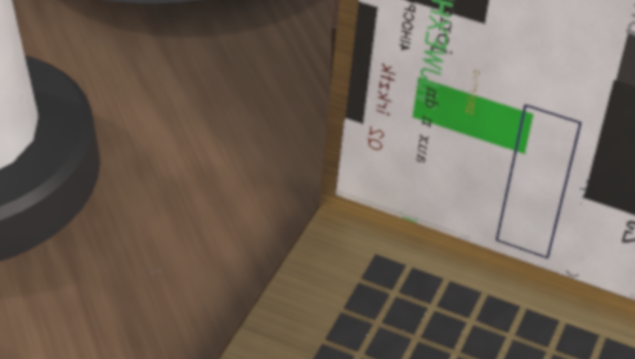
Between the spot at x=189, y=194 and the spot at x=614, y=77, how far is it?
(1) 99 centimeters
(2) 23 centimeters
(3) 206 centimeters
(4) 48 centimeters
-> 2
how far the spot at x=353, y=295 from the spot at x=468, y=353
(1) 3 centimeters
(2) 23 centimeters
(3) 6 centimeters
(4) 12 centimeters
-> 3
Looking at this photo, would you say the spot at x=468, y=353 is nearer to the camera than the spot at x=189, y=194?
(1) No
(2) Yes
-> 2
What is the depth value of the spot at x=353, y=295?
(1) 249 centimeters
(2) 152 centimeters
(3) 56 centimeters
(4) 92 centimeters
-> 3
How far is the spot at x=592, y=258 from the spot at x=539, y=347?
(1) 5 centimeters
(2) 2 centimeters
(3) 3 centimeters
-> 1
Need depth of the spot at x=459, y=324 from the camera.
(1) 32 centimeters
(2) 19 centimeters
(3) 94 centimeters
(4) 55 centimeters
-> 4
